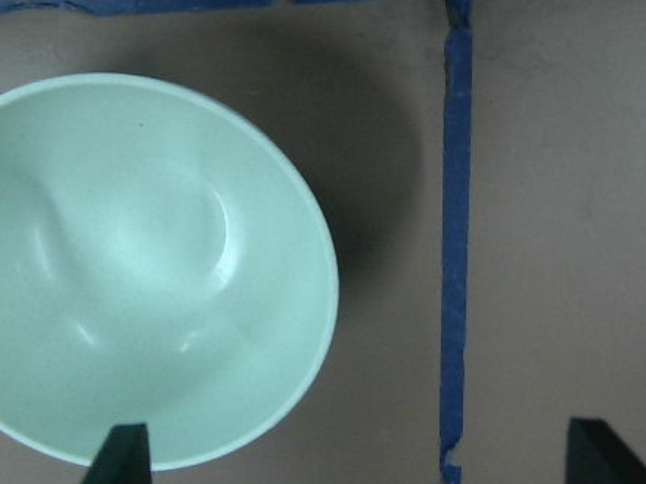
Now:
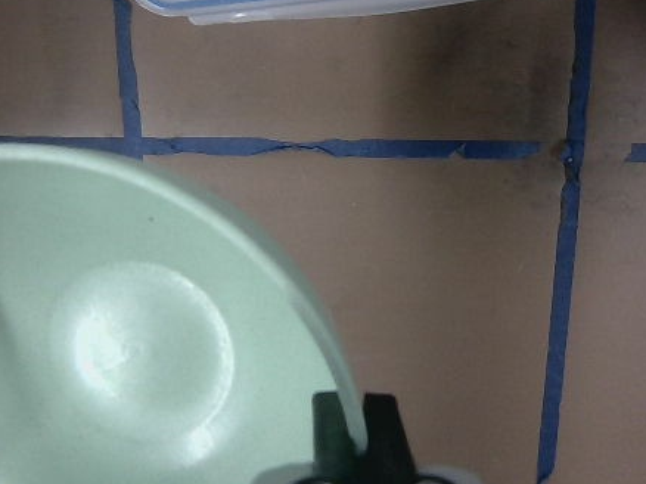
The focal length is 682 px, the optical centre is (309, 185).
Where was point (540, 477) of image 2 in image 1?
[444, 447]
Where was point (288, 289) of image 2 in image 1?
moved
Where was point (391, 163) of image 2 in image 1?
[184, 19]
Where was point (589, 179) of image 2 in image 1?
[484, 23]
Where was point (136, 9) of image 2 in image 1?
out of view
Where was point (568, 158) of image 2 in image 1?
out of view
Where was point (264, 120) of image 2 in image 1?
out of view
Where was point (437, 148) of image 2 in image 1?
out of view
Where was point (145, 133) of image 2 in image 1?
out of view
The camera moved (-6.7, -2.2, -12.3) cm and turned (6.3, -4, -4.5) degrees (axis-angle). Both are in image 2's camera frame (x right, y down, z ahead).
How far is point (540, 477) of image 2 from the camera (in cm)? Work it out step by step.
Match in image 1: (444, 447)
Lens distortion: small
Corrected for the turn = (444, 447) rotated by (-6.3, 4, 4.5) degrees = (477, 555)
Parallax in y = 555 - 477 = 78 px
Pixels from centre = 555 - 185 = 370 px
Depth = (focal length * move down - pixels from centre * move ahead) / parallax = (682 * (-2.2) - 370 * (-12.3)) / 78 = (-1500.4 - (-4551)) / 78 = 3050.6 / 78 = 39.1 cm
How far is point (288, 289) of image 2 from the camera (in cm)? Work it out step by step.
Match in image 1: it moved, so can't triangulate
Depth ≈ 13.9 cm
